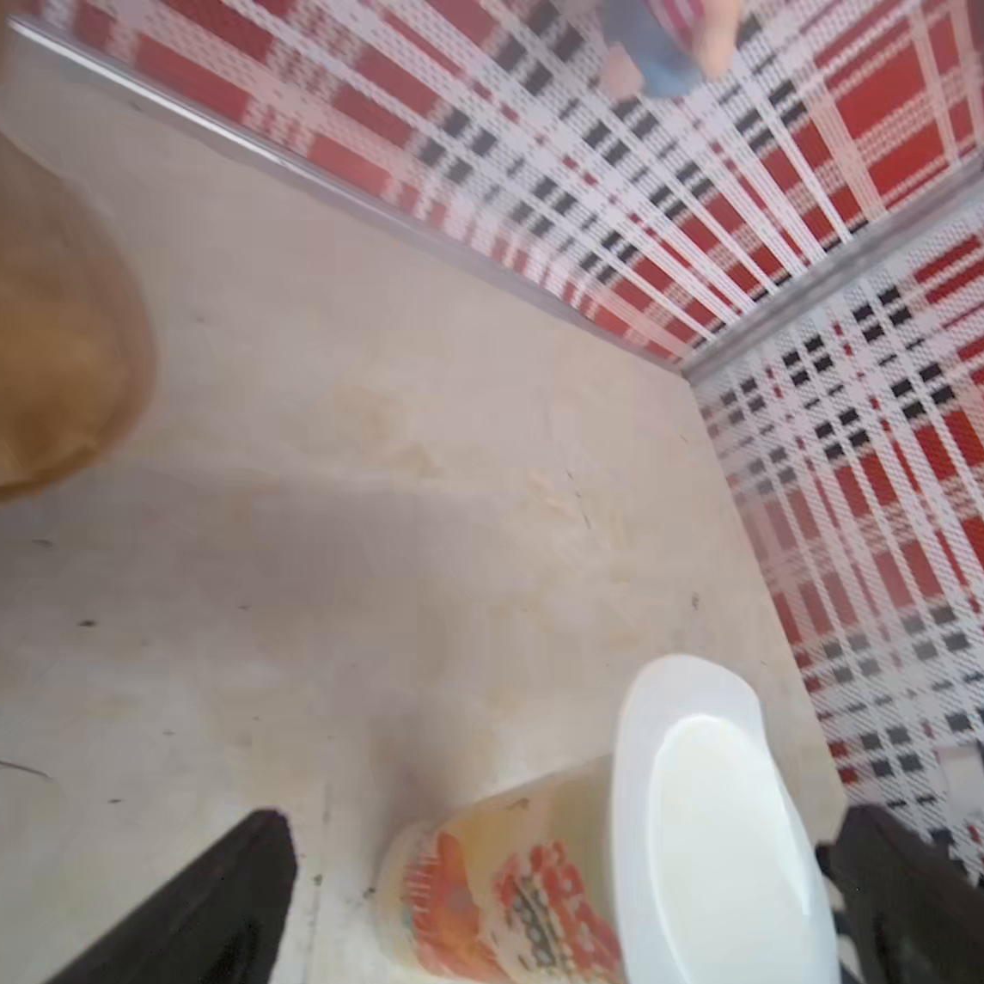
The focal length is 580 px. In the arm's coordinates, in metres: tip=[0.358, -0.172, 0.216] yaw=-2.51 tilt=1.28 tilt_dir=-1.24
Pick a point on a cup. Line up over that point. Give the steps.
Cup: at (505, 894)
Going straight down, the gripper lands at: (168, 939)
Offset right in the picture ≈ 0.074 m
Offset up in the picture ≈ 0.010 m
Picture right, in the arm's axes = (cos(yaw), sin(yaw)) = (cos(-2.51), sin(-2.51)) = (-0.807, -0.590)
Picture up, in the arm's axes = (-sin(yaw), cos(yaw)) = (0.590, -0.807)
Move = offset right × picture right + offset up × picture up = 0.074 × (-0.807, -0.590) + 0.010 × (0.590, -0.807) = (-0.054, -0.052) m
Target = tip + move = (0.358, -0.172) + (-0.054, -0.052) = (0.304, -0.224) m
Distance to move = √((-0.054)² + (-0.052)²) = 0.075 m
Lined up before the move (within 0.02 m)? 0.075 ≥ 0.02, so no
